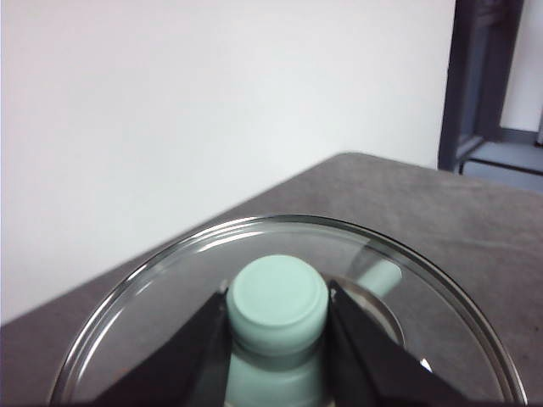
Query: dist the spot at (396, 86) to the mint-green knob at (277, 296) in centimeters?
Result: Approximately 111.3 cm
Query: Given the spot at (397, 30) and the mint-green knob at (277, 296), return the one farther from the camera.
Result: The spot at (397, 30)
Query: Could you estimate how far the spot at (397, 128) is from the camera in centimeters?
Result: Approximately 118.1 cm
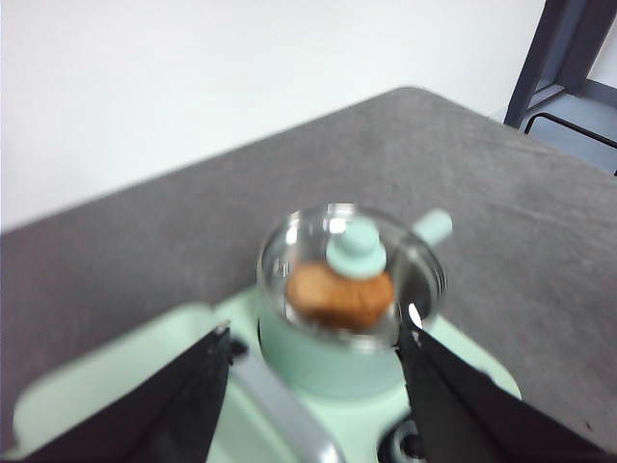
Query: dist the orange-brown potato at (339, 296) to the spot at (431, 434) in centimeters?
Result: Approximately 26.0 cm
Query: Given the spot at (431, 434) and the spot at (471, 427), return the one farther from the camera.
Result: The spot at (431, 434)
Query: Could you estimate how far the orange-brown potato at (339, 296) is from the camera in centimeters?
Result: Approximately 35.8 cm
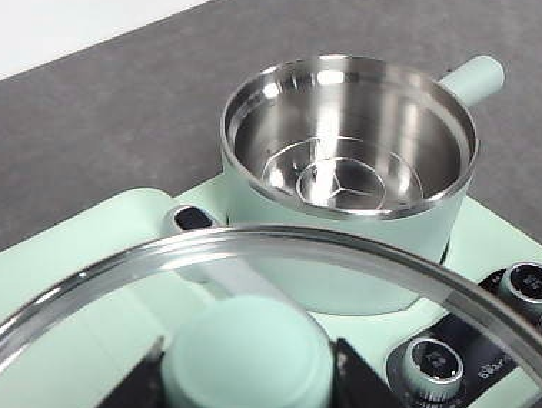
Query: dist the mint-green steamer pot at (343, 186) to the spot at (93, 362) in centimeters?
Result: Approximately 20.2 cm
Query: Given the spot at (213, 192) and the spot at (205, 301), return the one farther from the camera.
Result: The spot at (213, 192)
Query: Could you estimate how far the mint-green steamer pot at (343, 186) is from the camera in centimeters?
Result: Approximately 44.6 cm
